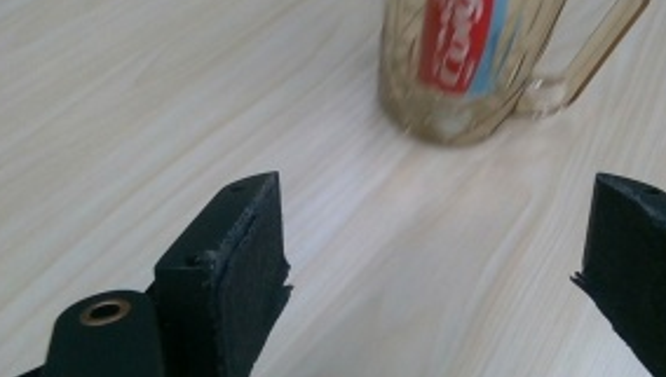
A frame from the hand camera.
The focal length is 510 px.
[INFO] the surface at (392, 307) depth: 20.5 cm
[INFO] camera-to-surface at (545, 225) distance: 22.4 cm
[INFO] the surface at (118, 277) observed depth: 21.3 cm
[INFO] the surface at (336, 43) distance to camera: 28.5 cm
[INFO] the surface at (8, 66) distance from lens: 27.2 cm
